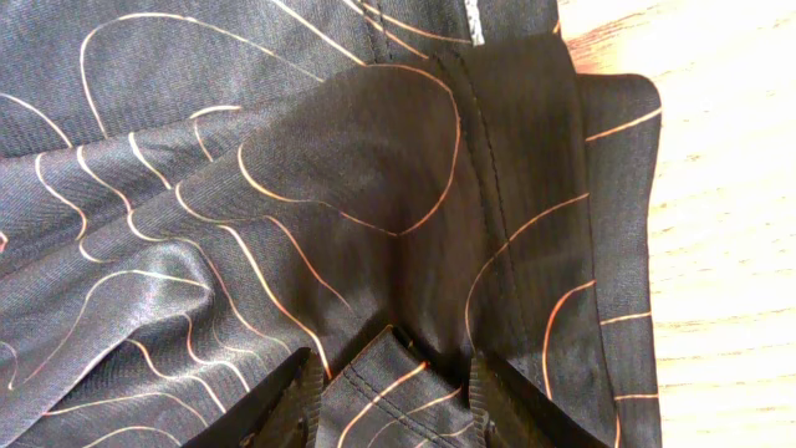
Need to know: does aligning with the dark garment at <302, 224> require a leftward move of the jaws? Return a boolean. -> True
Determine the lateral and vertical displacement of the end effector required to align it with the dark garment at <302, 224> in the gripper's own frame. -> 0.022 metres to the left and 0.029 metres up.
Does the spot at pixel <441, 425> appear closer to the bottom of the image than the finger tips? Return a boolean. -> True.
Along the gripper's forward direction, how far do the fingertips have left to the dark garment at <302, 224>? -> 0.018 metres.
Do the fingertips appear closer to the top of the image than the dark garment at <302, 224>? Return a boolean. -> False.
